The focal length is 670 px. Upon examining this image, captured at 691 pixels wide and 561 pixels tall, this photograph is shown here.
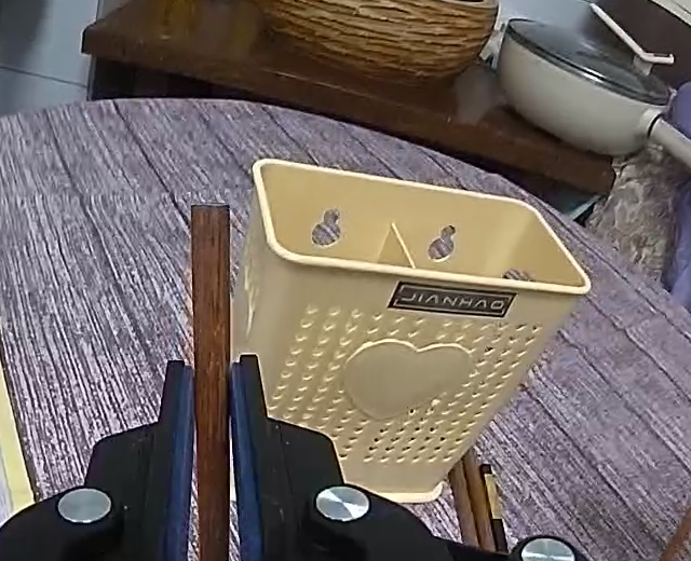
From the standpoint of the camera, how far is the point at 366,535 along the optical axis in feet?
0.253

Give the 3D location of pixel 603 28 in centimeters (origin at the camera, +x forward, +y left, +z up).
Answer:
(109.3, -49.2, 43.9)

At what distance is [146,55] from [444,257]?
0.665 m

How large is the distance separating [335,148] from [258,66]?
24.3cm

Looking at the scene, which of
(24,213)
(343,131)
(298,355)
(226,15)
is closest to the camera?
(298,355)

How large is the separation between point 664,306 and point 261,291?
524 mm

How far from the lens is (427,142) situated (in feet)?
2.989

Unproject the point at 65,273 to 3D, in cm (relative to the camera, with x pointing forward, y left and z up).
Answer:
(40.6, 18.2, 0.2)

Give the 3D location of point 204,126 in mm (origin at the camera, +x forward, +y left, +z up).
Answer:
(641, 140, 154)

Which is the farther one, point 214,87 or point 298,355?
point 214,87

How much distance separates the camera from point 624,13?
40.42 inches

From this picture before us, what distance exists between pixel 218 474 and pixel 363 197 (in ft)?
0.648

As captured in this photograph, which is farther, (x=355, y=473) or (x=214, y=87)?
(x=214, y=87)

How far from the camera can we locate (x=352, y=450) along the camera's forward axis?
310 millimetres

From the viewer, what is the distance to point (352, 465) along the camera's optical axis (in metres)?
0.319

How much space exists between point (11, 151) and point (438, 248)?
0.380 m

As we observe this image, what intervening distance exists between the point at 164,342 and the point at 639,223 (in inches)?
31.44

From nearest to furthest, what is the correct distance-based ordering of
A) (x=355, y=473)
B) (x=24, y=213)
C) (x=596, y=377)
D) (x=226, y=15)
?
(x=355, y=473) < (x=24, y=213) < (x=596, y=377) < (x=226, y=15)

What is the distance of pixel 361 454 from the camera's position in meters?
0.314

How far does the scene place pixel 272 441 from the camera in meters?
0.097

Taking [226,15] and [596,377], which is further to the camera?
[226,15]

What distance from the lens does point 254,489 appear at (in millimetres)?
86

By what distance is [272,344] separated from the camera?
253mm
